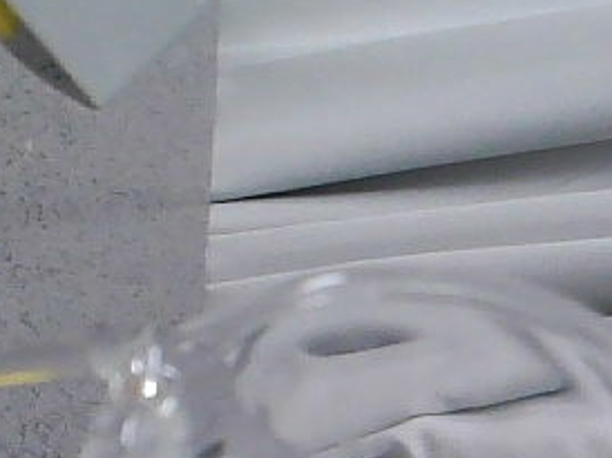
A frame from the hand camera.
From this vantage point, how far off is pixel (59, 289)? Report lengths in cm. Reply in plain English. Measured from the camera, pixel (59, 289) is 50.7 cm away.
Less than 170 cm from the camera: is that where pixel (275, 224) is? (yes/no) Yes.
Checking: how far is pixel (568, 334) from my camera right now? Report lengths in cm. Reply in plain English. The estimated depth of pixel (568, 334) from the camera is 11.4 cm.
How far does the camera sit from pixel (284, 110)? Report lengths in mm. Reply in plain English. Measured from the camera, pixel (284, 110) is 695 mm away.
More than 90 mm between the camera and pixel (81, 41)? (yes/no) Yes.
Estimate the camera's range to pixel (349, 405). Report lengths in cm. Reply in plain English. Looking through the camera, pixel (349, 405) is about 10.3 cm away.
